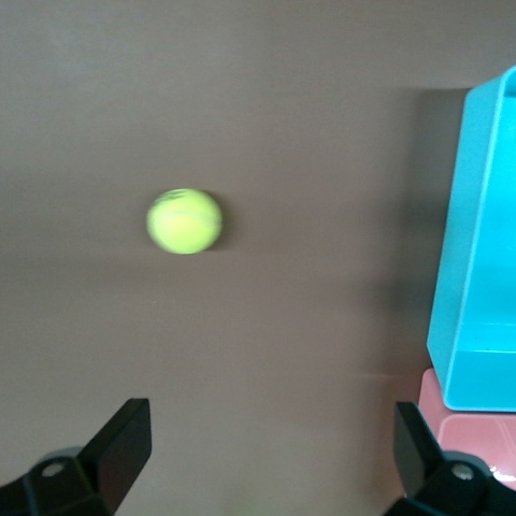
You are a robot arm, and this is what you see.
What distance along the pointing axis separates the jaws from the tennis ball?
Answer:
25.4 centimeters
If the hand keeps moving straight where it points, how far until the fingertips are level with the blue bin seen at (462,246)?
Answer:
23.1 centimeters
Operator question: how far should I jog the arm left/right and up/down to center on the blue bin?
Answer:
right: 16.2 centimeters; up: 4.5 centimeters
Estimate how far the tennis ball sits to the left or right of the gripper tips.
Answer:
left: 10.5 centimeters
